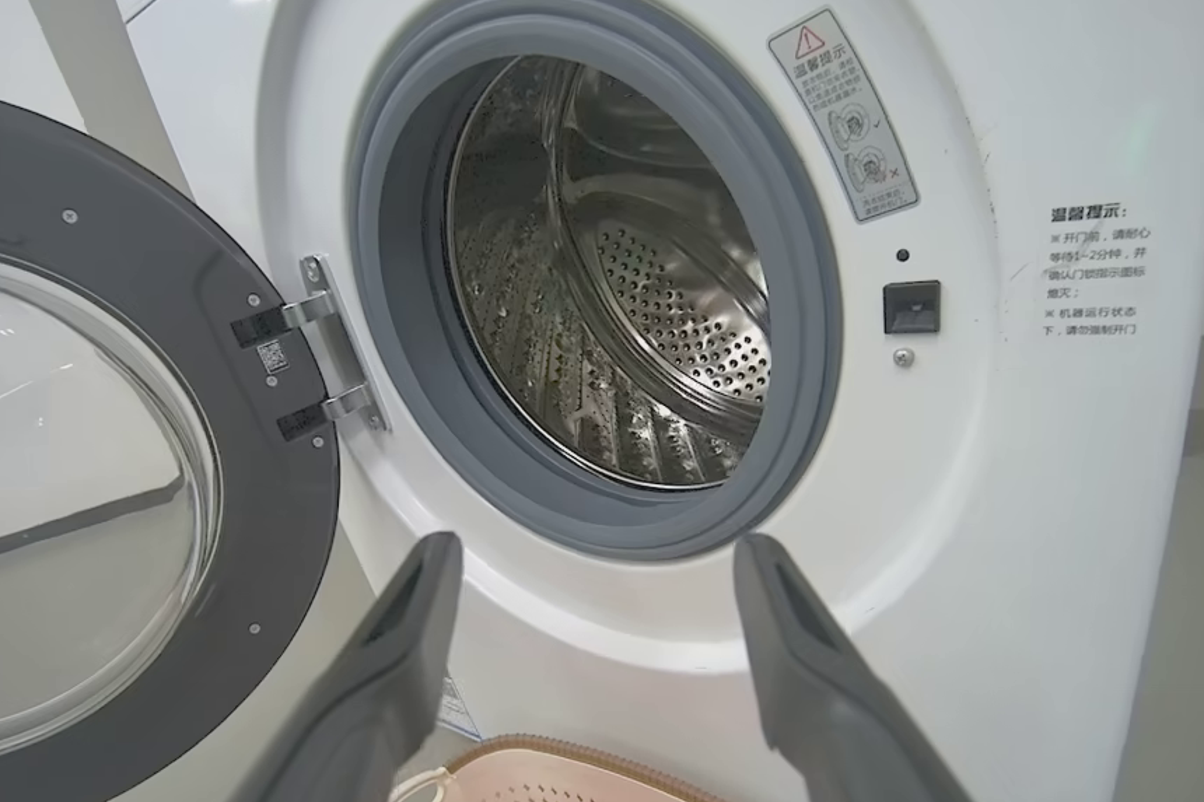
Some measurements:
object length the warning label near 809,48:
8.3cm
